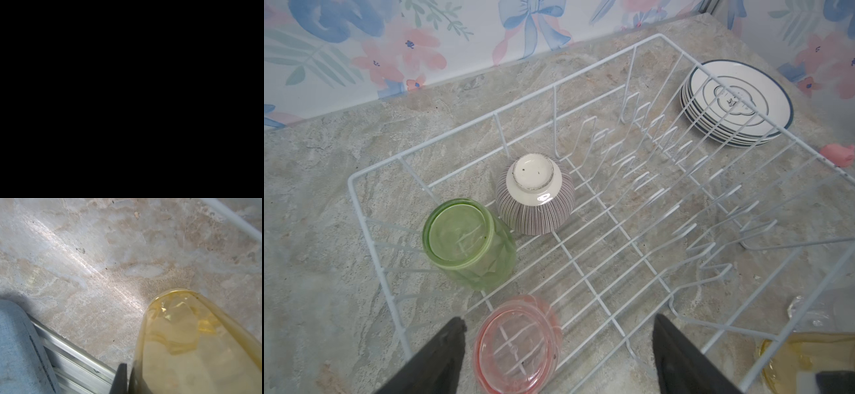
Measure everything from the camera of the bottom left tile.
distance to the point at column 27, row 379 minus distance to the point at column 203, row 228: 0.030 m
distance to the point at column 109, row 351 minus distance to the point at column 162, row 267: 0.046 m
lens-to-point at column 242, row 274 distance: 0.153 m
depth to the point at column 203, row 233: 0.138 m
depth reading for the point at column 194, row 247: 0.143 m
